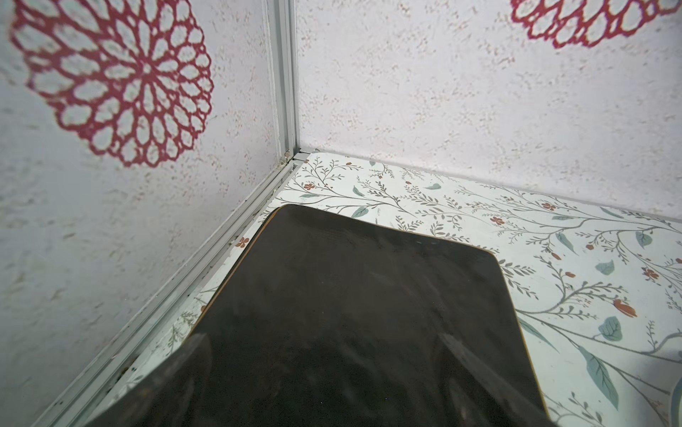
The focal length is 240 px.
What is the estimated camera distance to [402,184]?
37.3 cm

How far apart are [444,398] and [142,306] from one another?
1.039 feet

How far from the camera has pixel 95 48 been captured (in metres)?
0.188

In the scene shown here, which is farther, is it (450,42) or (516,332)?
(450,42)

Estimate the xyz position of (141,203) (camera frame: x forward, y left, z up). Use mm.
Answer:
(249, 187, 8)

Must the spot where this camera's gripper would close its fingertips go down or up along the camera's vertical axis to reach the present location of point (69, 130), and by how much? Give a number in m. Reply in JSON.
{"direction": "up", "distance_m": 0.110}

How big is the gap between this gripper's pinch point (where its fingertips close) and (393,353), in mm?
82

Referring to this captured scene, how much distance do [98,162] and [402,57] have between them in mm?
396

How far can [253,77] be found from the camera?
1.225ft

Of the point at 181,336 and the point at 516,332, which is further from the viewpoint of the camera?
the point at 181,336

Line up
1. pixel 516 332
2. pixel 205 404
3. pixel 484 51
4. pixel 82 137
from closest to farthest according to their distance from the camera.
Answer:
pixel 205 404 < pixel 516 332 < pixel 82 137 < pixel 484 51

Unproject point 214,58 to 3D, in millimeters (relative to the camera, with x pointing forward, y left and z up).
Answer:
(297, 132, 178)

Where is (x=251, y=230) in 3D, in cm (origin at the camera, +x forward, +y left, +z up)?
(29.9, 8.7, -2.2)

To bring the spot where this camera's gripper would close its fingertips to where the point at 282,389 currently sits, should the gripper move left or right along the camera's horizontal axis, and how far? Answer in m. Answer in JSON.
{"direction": "left", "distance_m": 0.021}

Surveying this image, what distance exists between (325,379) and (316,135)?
16.53 inches

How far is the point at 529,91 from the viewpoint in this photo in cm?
33.4

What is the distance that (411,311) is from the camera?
172mm

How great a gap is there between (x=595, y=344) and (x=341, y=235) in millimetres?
232

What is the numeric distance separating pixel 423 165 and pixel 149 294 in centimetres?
45.6

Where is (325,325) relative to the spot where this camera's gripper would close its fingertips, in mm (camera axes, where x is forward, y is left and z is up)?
(70, -4, -22)

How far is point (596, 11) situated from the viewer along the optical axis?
275 millimetres

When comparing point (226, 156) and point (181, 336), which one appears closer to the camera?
point (181, 336)

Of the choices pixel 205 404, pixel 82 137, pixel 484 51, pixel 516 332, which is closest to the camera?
pixel 205 404

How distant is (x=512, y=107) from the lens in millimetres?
350

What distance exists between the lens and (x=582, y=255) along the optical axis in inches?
10.78

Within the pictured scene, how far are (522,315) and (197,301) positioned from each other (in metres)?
0.306

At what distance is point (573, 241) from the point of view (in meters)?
0.290
